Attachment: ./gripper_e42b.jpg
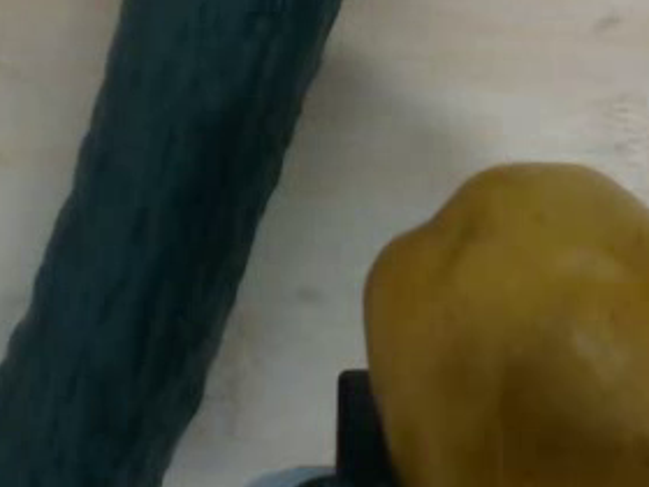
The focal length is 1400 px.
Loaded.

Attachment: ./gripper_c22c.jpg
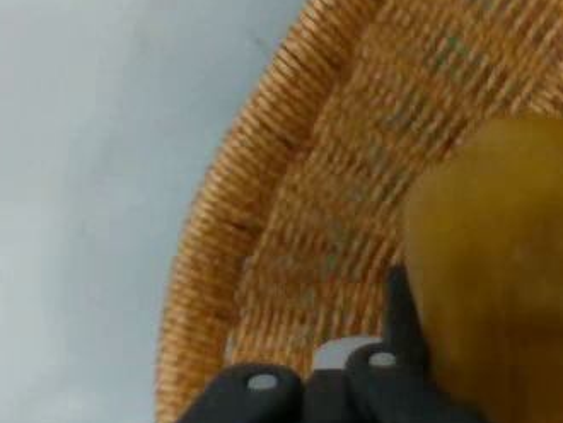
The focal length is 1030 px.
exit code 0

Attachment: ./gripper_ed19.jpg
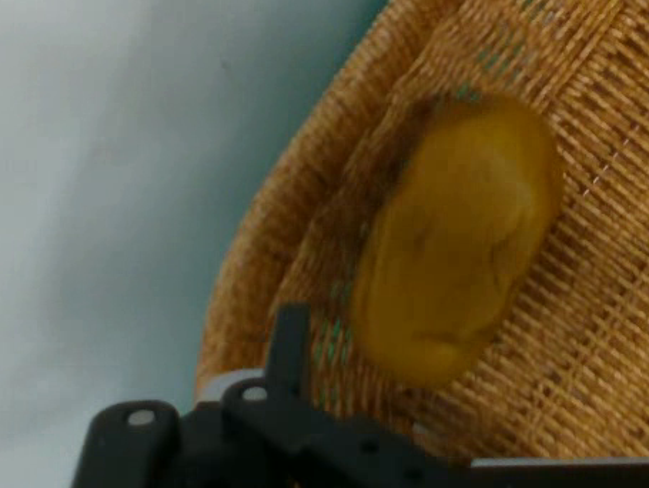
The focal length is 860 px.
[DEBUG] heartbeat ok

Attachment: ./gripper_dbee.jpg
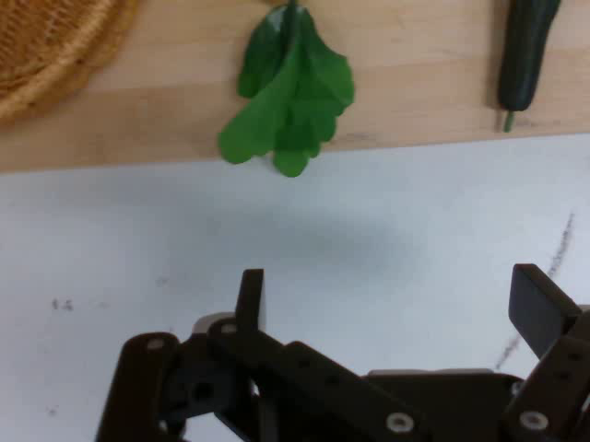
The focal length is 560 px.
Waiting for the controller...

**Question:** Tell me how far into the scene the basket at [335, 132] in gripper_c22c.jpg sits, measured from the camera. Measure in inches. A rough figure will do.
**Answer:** 11 inches

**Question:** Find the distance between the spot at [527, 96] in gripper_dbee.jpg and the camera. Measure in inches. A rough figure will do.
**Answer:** 12 inches

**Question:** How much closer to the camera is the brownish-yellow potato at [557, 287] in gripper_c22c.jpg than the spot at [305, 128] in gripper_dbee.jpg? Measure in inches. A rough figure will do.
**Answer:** 7 inches

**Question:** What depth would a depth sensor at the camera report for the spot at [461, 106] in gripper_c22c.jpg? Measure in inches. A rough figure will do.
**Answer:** 12 inches

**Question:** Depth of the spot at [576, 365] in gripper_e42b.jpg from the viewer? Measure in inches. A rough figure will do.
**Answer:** 6 inches

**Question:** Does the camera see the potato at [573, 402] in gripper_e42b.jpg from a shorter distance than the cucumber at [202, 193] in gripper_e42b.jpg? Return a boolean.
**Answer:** True

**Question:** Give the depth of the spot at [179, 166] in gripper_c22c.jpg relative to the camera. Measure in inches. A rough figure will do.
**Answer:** 14 inches

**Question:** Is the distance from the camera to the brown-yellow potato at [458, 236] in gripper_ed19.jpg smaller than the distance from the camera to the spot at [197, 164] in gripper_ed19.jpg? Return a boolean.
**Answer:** True

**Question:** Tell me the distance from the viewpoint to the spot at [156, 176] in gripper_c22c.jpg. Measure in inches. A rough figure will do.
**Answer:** 15 inches

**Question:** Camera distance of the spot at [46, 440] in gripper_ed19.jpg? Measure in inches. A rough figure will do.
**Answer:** 14 inches

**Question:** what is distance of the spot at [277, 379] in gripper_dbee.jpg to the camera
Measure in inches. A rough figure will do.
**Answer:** 4 inches

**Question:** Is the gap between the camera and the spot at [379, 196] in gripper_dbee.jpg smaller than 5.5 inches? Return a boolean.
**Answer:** False

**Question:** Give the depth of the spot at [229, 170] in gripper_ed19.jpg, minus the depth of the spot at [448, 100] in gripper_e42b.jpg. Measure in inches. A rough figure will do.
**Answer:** 3 inches

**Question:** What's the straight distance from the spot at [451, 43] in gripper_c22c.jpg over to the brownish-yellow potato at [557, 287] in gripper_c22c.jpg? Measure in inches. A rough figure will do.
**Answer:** 6 inches

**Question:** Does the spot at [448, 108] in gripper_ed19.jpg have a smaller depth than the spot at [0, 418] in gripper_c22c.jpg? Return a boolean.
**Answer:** True

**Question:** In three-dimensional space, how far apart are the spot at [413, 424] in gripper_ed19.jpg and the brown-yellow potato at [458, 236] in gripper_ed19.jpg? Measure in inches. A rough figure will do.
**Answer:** 3 inches

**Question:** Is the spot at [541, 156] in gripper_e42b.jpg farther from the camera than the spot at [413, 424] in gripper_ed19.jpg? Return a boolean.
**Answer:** False

